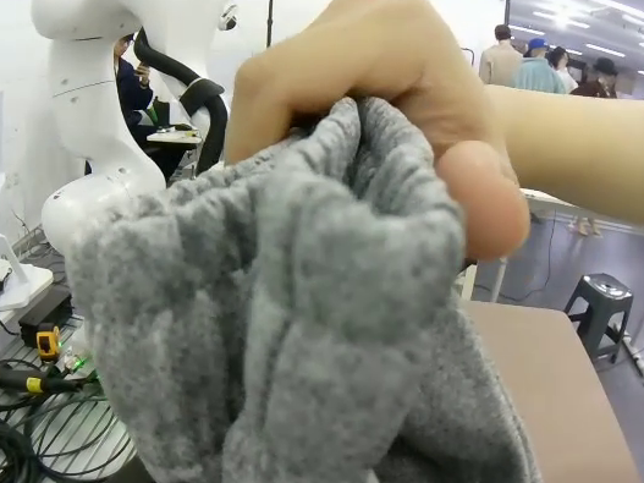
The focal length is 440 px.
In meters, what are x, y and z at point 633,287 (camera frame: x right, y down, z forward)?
(2.317, 0.334, 2.705)

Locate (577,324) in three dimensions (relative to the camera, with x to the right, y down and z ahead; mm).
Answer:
(1413, 455, 2137)

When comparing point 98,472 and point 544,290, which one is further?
point 544,290

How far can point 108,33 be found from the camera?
56.8 cm

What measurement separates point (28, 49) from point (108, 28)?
2.636m

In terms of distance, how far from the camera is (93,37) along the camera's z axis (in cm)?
56.2

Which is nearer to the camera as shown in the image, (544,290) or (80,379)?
(80,379)

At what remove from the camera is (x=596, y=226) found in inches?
144.27

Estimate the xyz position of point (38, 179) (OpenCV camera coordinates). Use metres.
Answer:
(-2.052, -0.460, 2.726)

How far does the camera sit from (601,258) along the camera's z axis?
3.153m

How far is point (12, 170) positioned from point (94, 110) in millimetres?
2483

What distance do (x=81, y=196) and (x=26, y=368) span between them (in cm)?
42.7

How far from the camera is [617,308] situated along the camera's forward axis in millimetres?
1793

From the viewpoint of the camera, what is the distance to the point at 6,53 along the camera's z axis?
213.3 centimetres

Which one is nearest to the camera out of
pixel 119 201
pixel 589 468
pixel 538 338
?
pixel 589 468

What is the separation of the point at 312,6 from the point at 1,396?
378.7 cm

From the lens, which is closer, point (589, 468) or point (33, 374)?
point (589, 468)

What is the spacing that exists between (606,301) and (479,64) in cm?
278.9

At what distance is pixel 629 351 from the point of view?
6.450 feet

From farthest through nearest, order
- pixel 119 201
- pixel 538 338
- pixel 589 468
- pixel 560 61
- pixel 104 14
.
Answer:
pixel 560 61, pixel 538 338, pixel 119 201, pixel 104 14, pixel 589 468

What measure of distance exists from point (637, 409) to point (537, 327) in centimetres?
151.9

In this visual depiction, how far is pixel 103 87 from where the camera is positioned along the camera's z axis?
62.5 centimetres

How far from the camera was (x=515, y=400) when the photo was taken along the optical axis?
1.877 ft
